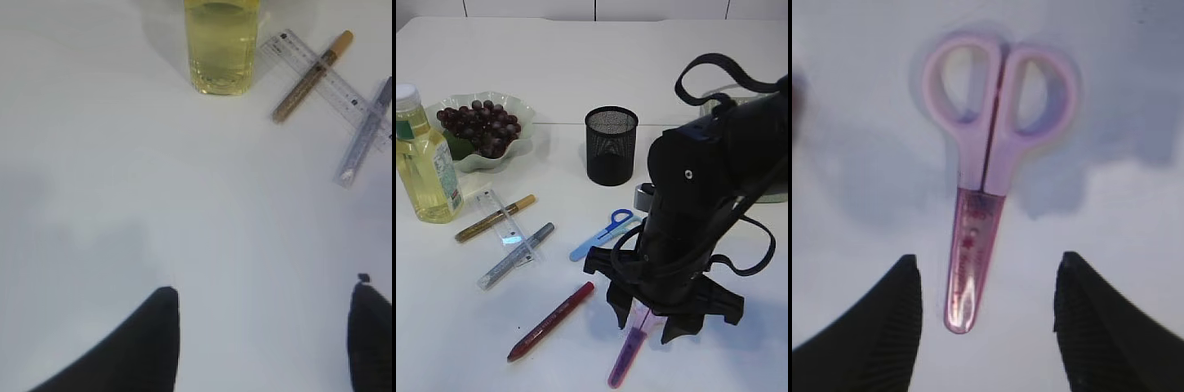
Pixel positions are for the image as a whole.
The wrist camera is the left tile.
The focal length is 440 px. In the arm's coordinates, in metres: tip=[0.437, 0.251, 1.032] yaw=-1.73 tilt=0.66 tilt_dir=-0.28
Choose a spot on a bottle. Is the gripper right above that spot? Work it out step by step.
Bottle: pixel (221, 46)
Going straight down, the gripper lands at: (230, 326)
Offset right in the image ≈ -0.016 m
Offset up in the image ≈ 0.223 m
Image right, in the arm's axes = (cos(yaw), sin(yaw)) = (cos(-1.73), sin(-1.73)) = (-0.159, -0.987)
Image up, in the arm's axes = (-sin(yaw), cos(yaw)) = (0.987, -0.159)
Move = offset right * image right + offset up * image up = -0.016 * (-0.159, -0.987) + 0.223 * (0.987, -0.159) = (0.223, -0.020) m
Target = tip + move = (0.437, 0.251) + (0.223, -0.020) = (0.660, 0.231) m
Length of the move = sqrt(0.223^2 + (-0.020)^2) = 0.224 m
Lined up (within 0.02 m)? 0.224 >= 0.02, so no
